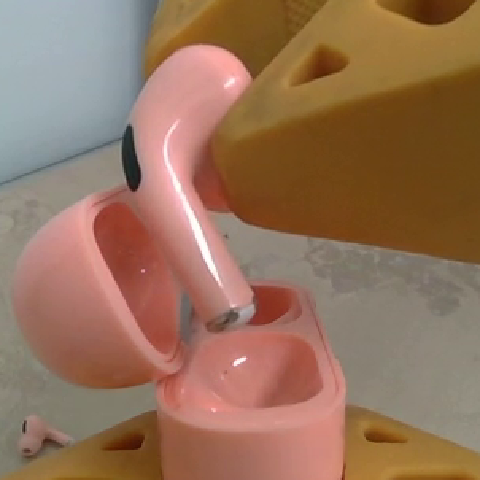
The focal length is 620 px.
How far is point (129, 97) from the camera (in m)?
0.963
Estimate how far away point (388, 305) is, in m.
0.526
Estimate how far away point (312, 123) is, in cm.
6.3
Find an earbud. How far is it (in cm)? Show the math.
Pixel: (191, 91)
Endpoints: (185, 48), (190, 298)
Size in the image = sqrt((190 - 185)^2 + (298 - 48)^2) = 250 px
Actual size ≈ 2.8 cm
Depth = focal length * actual size / size in the image = 620 * 2.8 / 250 = 6.9 cm
